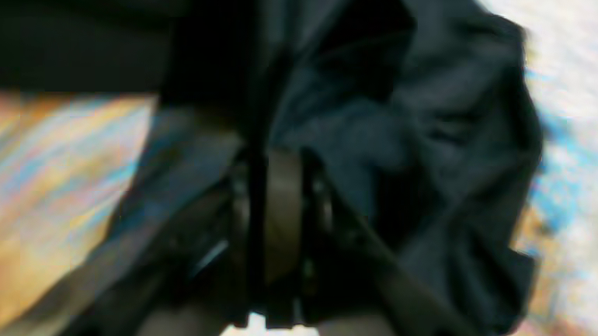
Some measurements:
(1) Check if the spot at pixel (111,147) is closer to camera than the spot at pixel (561,3).
Solution: yes
(2) Need to know if the spot at pixel (102,93) is further from the camera than the spot at pixel (558,97).
Solution: no
(3) Is it the spot at pixel (244,215) or the spot at pixel (512,15) that's closer to the camera?
Solution: the spot at pixel (244,215)
(4) What's the depth of the spot at pixel (577,79) in this frame (inches)?
Solution: 17 inches
